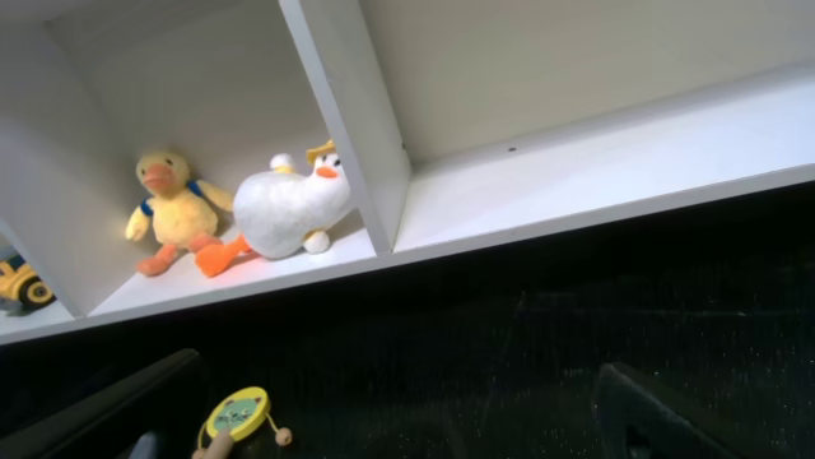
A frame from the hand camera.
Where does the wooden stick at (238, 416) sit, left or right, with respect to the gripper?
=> left
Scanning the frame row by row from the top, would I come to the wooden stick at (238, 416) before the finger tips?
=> Nope
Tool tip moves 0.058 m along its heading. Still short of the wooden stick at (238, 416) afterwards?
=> Yep
